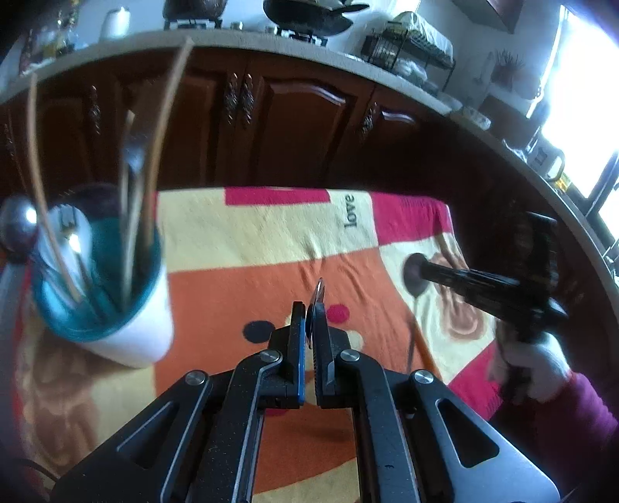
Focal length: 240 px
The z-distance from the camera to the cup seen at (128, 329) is 115mm.
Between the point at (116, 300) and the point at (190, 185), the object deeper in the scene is the point at (190, 185).
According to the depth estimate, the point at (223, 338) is 234mm from the camera.
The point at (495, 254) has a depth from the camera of 632mm.
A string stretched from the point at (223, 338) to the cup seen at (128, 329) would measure 129mm.
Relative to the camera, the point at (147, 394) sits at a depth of 165mm.
